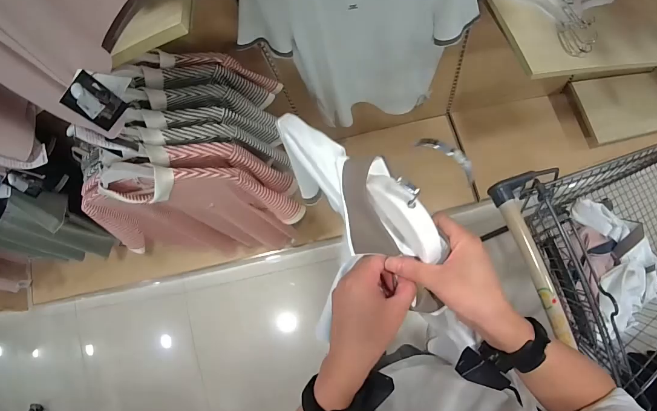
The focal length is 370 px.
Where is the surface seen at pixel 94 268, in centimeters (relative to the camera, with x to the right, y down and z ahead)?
(-108.4, 28.0, 144.7)

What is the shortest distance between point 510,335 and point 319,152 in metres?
0.29

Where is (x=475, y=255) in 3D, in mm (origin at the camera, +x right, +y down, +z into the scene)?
(137, 46, 325)

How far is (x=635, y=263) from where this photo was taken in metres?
0.73

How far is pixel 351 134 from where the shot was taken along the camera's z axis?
1.42m

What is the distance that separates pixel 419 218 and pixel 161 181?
54.1cm

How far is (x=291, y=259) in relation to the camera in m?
1.40

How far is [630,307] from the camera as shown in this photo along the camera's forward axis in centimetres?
70.1

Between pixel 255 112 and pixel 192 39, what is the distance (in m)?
0.25

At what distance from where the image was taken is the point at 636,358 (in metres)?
0.56

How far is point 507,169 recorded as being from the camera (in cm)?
124.8

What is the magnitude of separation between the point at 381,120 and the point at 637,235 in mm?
1005

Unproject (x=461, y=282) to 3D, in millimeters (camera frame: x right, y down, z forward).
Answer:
(120, 70, 316)

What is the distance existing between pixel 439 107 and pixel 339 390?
1.26 m

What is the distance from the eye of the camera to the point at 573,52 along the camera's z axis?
67.2 centimetres

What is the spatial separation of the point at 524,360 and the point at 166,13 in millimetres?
591

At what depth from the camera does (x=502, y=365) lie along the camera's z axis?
32.8cm

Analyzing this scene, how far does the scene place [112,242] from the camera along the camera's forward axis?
1320 mm
